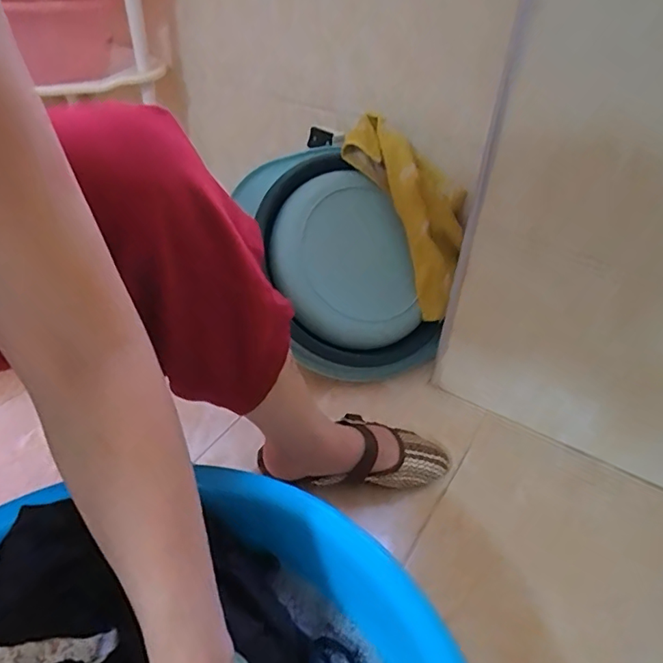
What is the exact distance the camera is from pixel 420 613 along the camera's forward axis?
41.7 centimetres

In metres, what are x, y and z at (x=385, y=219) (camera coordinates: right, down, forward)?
(0.084, -0.175, 0.819)

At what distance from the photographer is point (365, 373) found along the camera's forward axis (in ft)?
2.696

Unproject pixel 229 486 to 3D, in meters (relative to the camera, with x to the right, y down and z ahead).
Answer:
(-0.095, 0.145, 0.490)

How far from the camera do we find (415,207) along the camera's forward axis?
0.820 metres

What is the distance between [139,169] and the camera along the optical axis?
0.350m

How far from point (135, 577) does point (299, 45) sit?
2.941 feet

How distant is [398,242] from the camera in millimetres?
820

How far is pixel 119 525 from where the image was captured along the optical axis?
0.309 metres

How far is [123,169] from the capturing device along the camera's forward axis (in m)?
0.348

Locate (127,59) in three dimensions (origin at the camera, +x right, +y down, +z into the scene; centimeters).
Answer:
(-39.5, -52.7, 101.5)

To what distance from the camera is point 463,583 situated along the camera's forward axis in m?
0.588

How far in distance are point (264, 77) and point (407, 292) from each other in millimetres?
506

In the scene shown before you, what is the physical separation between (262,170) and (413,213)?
0.258m

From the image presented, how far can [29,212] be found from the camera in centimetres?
23.1

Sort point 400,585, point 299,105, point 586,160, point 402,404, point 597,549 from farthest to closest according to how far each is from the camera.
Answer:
point 299,105
point 402,404
point 597,549
point 586,160
point 400,585

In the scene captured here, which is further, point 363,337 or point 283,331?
point 363,337

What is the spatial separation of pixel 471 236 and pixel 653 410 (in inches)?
12.57

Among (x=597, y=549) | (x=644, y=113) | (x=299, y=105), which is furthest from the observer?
(x=299, y=105)

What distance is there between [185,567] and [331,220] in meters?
0.586

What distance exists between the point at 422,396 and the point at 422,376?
0.149 ft

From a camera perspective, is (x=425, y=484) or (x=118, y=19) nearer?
(x=425, y=484)

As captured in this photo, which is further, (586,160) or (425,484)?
(425,484)
